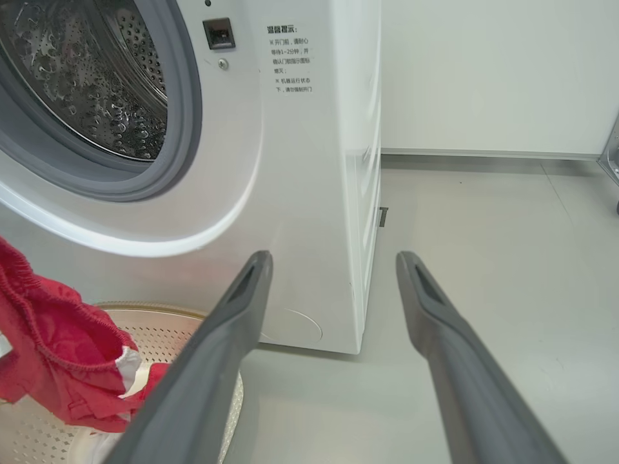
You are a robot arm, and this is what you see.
does the spot at pixel (339, 262) sit further than 630 millimetres away from the lens
[A] No
[B] Yes
Answer: A
Does the spot at pixel (247, 235) sit beyond the 890 millimetres mark from the camera?
[A] Yes
[B] No
Answer: B
Compare the depth of the spot at pixel (240, 111) and the spot at pixel (379, 344); which is closer to the camera?
[A] the spot at pixel (240, 111)
[B] the spot at pixel (379, 344)
Answer: A
